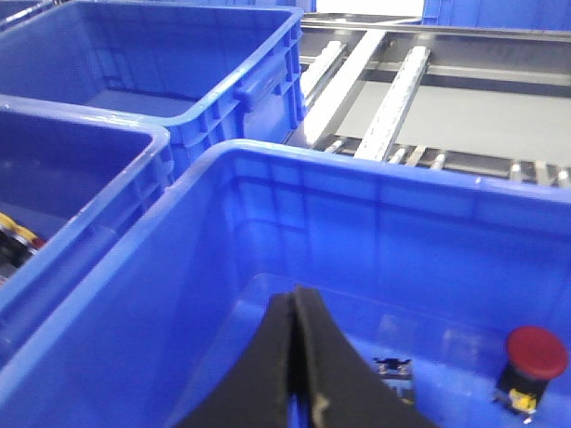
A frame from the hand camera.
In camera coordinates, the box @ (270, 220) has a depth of 16 inches.
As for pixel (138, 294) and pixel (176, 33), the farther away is pixel (176, 33).
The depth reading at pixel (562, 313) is 14 inches.
